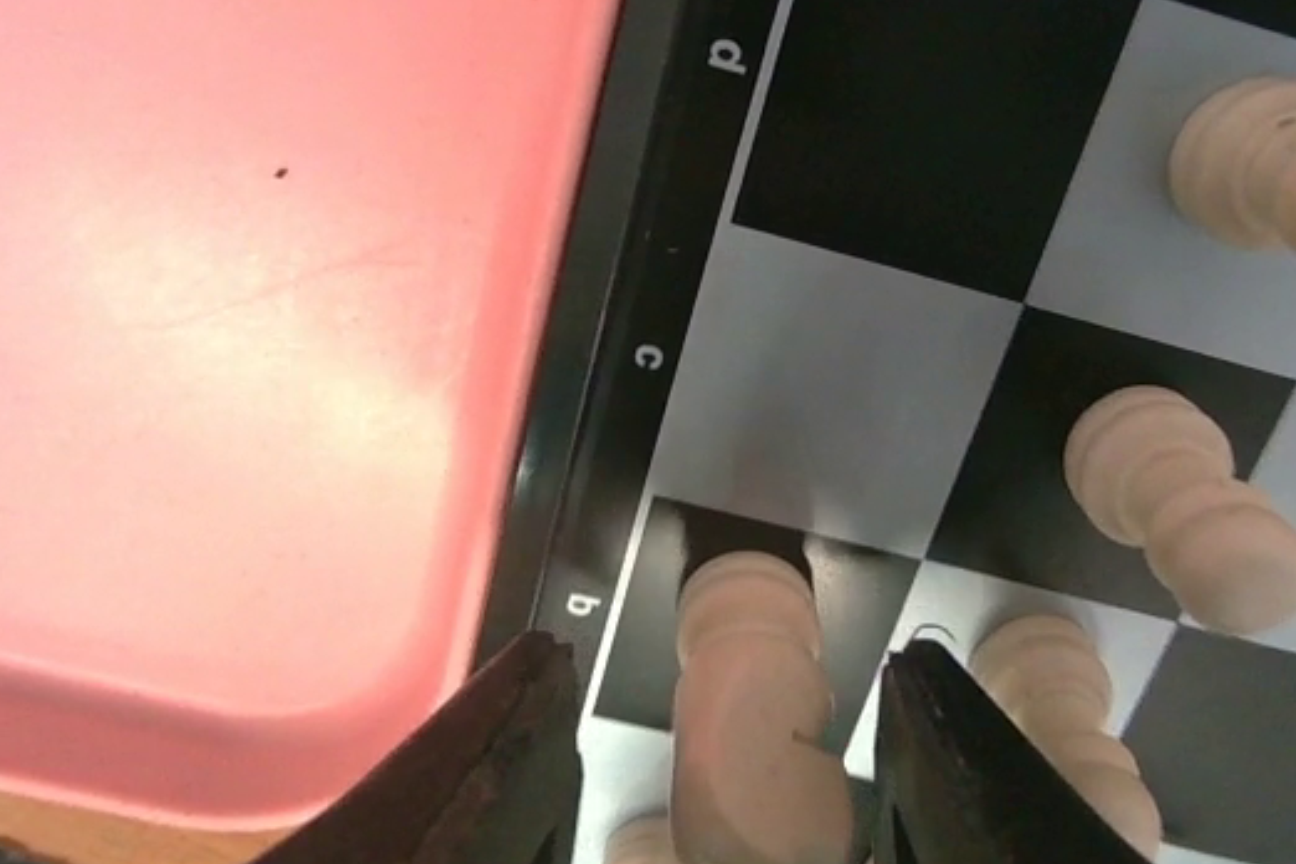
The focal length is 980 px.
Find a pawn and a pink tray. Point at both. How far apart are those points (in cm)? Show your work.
Pawn: at (1148, 463), depth ~ 9.5 cm
Pink tray: at (274, 8), depth ~ 10.4 cm
Offset in the image plane ~ 10.2 cm
Depth offset = 10.4 - 9.5 = 0.9 cm
Total distance = sqrt(offset in the image plane**2 + depth offset**2) = sqrt(10.2**2 + 0.9**2) = 10.2 cm
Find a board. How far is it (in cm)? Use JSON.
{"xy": [914, 249], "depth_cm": 9.9}
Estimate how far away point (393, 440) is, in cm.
12.1
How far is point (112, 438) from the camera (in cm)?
12.1
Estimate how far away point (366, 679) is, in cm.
13.2
